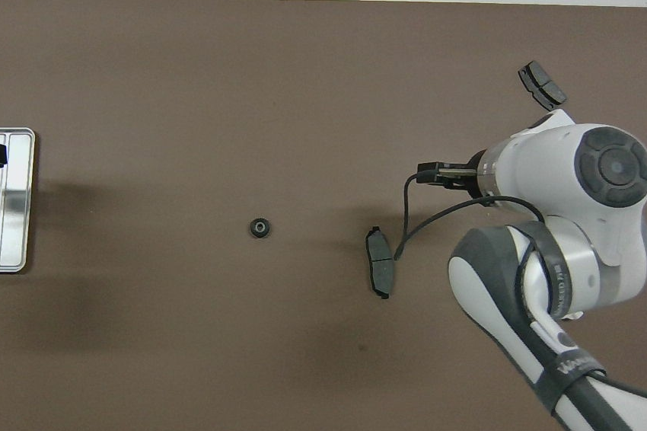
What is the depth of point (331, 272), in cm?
86.2
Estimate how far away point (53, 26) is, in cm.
92.2
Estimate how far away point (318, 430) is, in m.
0.830
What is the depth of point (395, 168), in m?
0.892
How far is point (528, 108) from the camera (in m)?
0.899
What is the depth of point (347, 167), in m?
0.888
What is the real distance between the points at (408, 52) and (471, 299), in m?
0.553
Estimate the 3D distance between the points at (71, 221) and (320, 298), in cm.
43.1
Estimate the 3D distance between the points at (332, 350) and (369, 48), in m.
0.525
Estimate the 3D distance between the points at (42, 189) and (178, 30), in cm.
36.1
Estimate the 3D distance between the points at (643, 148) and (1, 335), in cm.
88.5
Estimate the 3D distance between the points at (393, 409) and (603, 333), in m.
0.368
